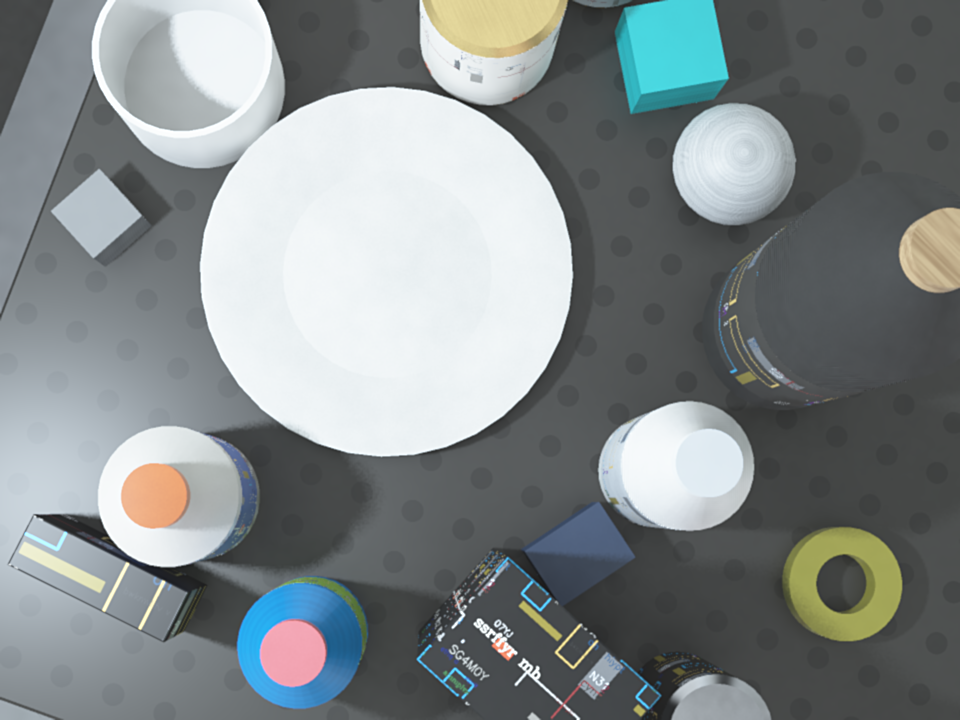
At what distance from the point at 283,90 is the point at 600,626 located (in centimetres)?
34.1

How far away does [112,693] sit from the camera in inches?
36.63

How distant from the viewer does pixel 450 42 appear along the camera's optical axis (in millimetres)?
857

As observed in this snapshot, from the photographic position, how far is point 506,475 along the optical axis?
94.7cm

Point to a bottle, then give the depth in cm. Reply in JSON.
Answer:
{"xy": [177, 496], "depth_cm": 79.0}

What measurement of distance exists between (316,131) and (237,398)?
0.497 feet

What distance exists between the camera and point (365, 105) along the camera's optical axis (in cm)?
94.4

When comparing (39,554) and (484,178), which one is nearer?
(39,554)

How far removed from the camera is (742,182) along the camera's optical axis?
2.958 feet

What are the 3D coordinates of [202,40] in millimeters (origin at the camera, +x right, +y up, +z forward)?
(-153, 176, 957)

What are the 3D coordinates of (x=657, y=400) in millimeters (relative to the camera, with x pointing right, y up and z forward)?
(97, -22, 953)

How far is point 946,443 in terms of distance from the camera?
95.6 cm

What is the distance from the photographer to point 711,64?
921 mm

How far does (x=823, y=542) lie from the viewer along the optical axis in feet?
3.051

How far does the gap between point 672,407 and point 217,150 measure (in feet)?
0.930

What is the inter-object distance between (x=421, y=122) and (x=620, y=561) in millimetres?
261

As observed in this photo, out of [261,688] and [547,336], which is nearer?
[261,688]

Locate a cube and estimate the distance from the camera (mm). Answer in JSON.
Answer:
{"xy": [670, 54], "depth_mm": 921}
